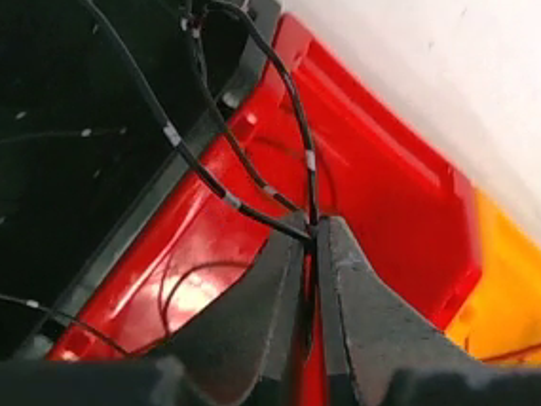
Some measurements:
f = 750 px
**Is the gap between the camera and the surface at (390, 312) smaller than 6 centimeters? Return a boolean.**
false

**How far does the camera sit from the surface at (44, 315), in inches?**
about 9.7 inches

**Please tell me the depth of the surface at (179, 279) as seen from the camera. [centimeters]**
about 32.2 centimeters

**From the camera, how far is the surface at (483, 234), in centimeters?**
about 30.2 centimeters

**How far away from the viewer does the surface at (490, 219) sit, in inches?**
about 13.0 inches

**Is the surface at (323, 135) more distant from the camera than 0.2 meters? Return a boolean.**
true

